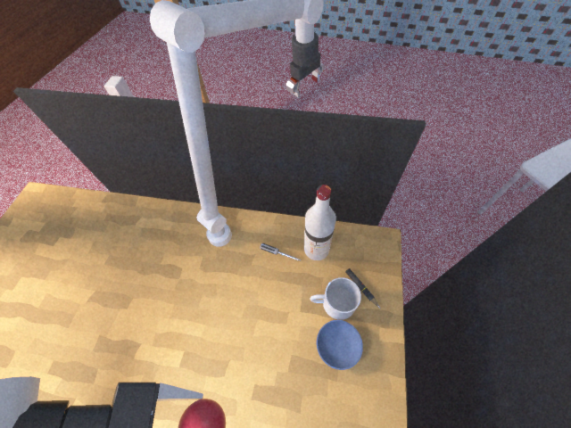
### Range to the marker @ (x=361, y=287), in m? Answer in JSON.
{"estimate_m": 0.789}

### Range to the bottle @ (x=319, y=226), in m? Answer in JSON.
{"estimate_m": 0.685}

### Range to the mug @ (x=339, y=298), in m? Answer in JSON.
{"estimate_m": 0.788}

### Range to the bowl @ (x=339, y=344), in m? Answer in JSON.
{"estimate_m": 0.728}

